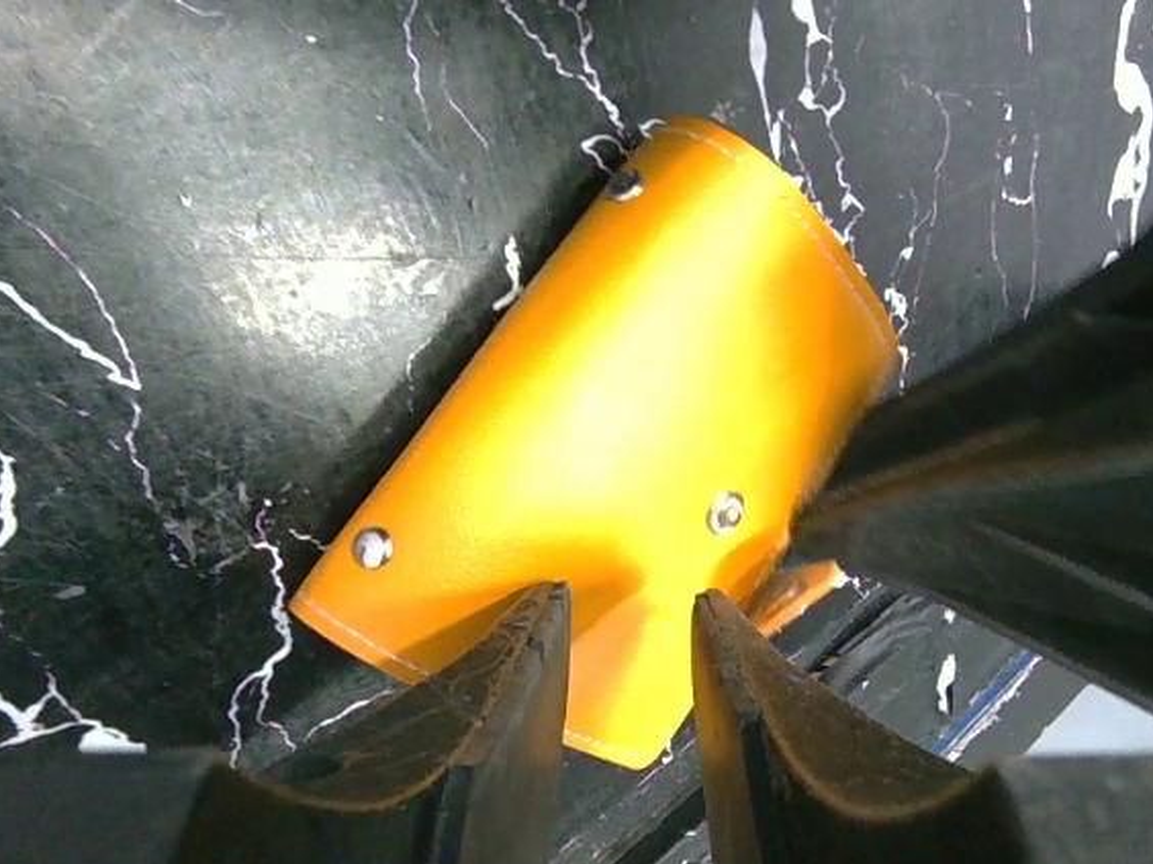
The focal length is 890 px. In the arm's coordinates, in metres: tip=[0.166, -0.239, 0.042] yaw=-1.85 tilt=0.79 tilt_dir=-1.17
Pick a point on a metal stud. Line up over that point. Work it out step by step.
Metal stud: at (375, 550)
Spot straight below the gripper: (593, 583)
Error right in the image ~ -0.032 m
Error up in the image ~ 0.011 m
Image right, in the arm's axes = (cos(yaw), sin(yaw)) = (cos(-1.85), sin(-1.85)) = (-0.276, -0.961)
Image up, in the arm's axes = (-sin(yaw), cos(yaw)) = (0.961, -0.276)
Move = error right * image right + error up * image up = -0.032 * (-0.276, -0.961) + 0.011 * (0.961, -0.276) = (0.019, 0.028) m
New position = tip + move = (0.166, -0.239) + (0.019, 0.028) = (0.185, -0.211) m
Distance to move = sqrt(0.019**2 + 0.028**2) = 0.034 m
Lined up before the move (within 0.02 m)? 0.034 >= 0.02, so no
